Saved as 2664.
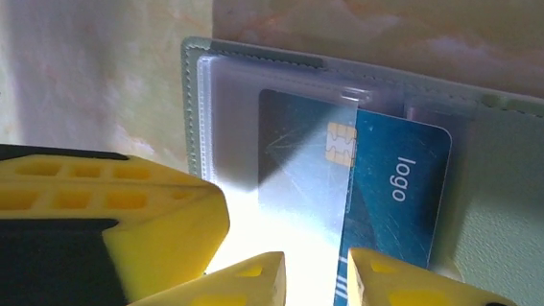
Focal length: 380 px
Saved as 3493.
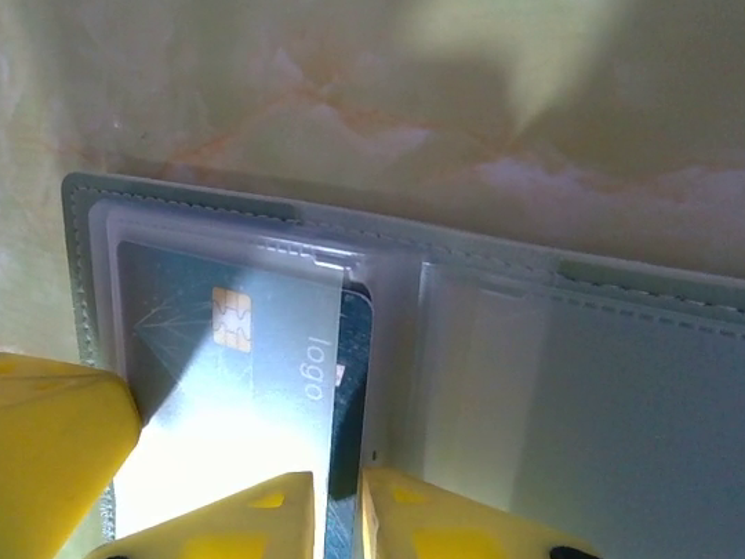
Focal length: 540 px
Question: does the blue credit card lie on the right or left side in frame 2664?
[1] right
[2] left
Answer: [1]

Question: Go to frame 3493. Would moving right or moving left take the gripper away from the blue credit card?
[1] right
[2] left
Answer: [1]

